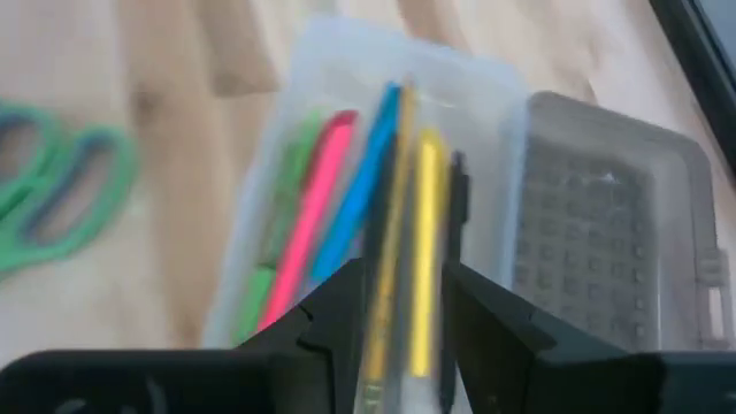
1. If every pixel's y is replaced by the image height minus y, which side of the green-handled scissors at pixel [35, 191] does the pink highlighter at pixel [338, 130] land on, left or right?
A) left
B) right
B
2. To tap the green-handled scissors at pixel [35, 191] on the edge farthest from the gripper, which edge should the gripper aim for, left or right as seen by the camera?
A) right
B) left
B
